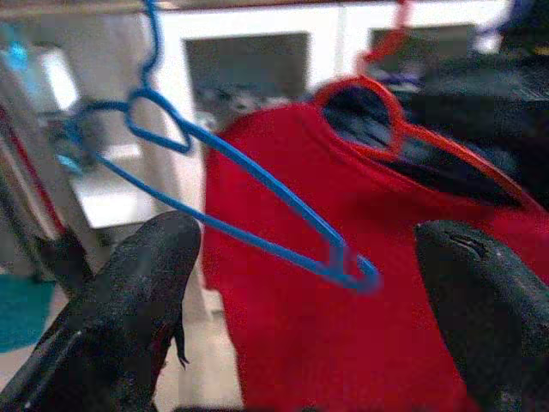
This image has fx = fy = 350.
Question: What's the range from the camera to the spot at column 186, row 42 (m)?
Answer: 0.597 m or so.

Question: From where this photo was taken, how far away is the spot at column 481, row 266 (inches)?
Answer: 2.8 in, roughly.

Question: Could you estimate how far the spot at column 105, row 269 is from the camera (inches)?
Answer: Looks like 2.7 in.

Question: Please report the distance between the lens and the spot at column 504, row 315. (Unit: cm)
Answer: Depth: 6.4 cm.

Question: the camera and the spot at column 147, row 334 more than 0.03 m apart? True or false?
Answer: true

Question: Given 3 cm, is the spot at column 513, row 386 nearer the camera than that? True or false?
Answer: false

